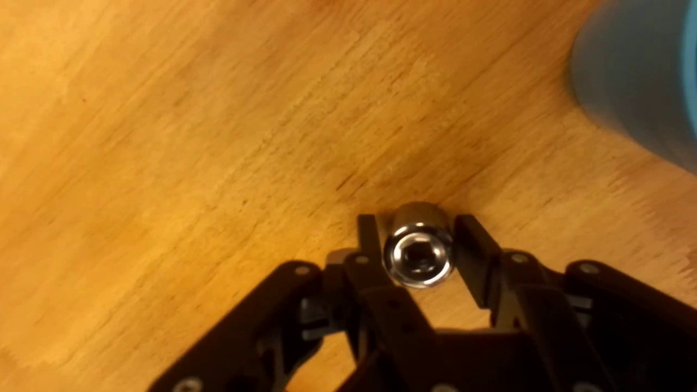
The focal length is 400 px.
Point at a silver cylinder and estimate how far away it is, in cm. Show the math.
Pixel: (417, 257)
Edges: (418, 202), (418, 287)
Span in pixels = 287 - 202 = 85 px
True span ≈ 3.5 cm
Depth = focal length · true span / span in pixels = 400 · 3.5 / 85 = 16.5 cm
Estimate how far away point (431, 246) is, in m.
0.158
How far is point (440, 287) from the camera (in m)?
0.182
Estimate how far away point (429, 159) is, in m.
0.167
